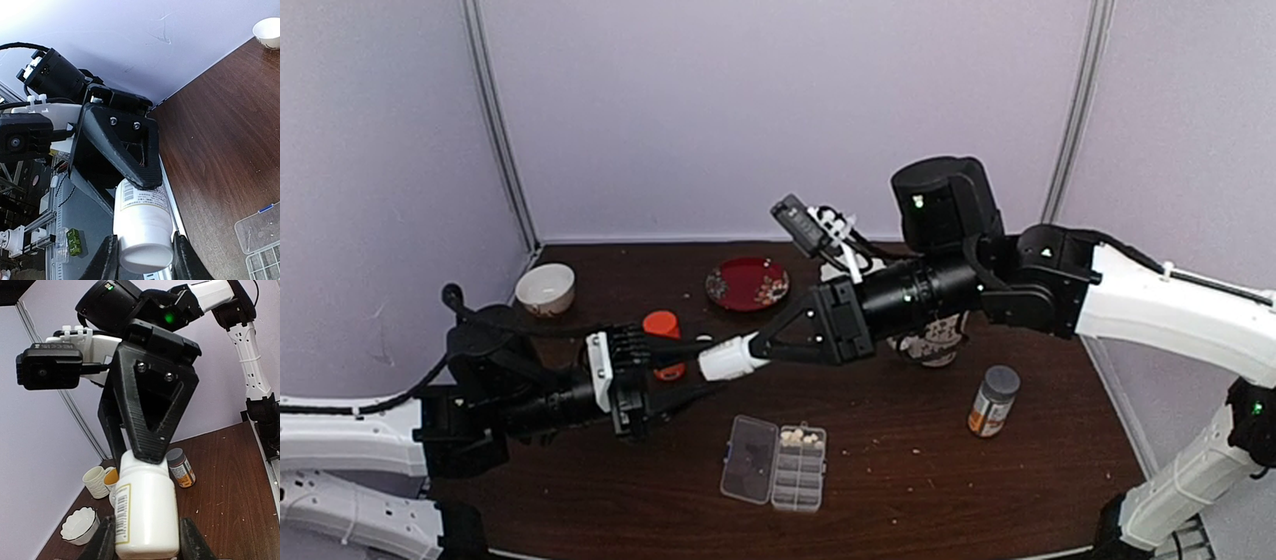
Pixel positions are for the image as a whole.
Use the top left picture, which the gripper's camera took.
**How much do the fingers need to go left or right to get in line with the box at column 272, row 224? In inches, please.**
Right: 9.1 inches.

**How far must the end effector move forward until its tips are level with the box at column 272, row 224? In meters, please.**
0.135 meters.

